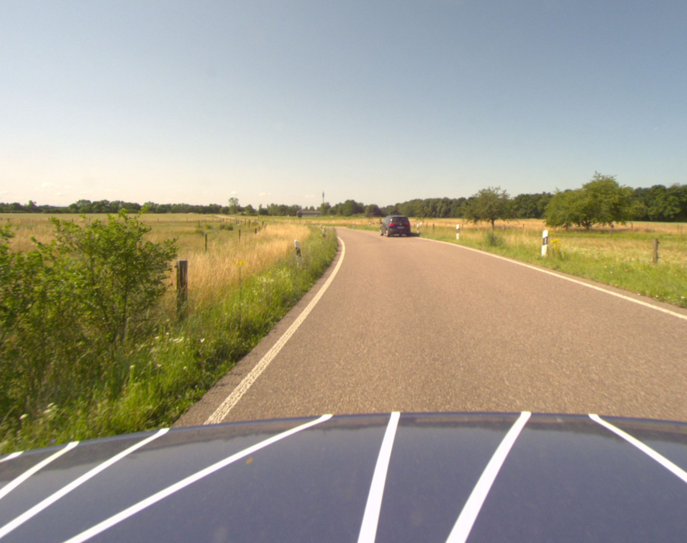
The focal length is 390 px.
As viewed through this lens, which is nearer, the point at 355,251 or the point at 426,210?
the point at 355,251

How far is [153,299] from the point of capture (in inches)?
232

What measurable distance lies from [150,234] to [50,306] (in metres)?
45.9

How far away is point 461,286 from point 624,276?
151 inches

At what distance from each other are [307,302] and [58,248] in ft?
13.3

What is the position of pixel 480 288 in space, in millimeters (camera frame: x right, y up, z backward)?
(3044, -386, -8195)

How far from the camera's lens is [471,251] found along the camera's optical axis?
52.4 ft

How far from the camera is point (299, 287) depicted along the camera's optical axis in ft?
30.7

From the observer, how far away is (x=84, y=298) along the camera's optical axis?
5.31 m

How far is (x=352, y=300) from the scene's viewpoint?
790 centimetres

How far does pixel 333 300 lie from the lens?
8053 mm

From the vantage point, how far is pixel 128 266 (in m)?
5.30

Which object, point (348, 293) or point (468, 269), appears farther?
point (468, 269)

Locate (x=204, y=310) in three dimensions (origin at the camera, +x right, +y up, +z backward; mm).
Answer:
(-2389, -656, -7498)

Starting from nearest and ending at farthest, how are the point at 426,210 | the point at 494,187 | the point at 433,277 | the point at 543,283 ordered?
the point at 543,283, the point at 433,277, the point at 494,187, the point at 426,210

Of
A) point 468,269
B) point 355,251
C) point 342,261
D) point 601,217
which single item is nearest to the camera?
point 468,269

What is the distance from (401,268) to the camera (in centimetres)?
1192

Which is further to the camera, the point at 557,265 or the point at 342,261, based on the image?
the point at 342,261

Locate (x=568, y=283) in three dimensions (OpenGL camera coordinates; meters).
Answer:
(5.12, -0.31, -8.18)

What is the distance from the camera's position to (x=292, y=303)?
774 centimetres

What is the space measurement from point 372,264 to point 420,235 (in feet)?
51.5

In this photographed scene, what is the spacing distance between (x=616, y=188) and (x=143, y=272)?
54970 mm

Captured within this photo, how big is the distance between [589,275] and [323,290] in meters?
6.19
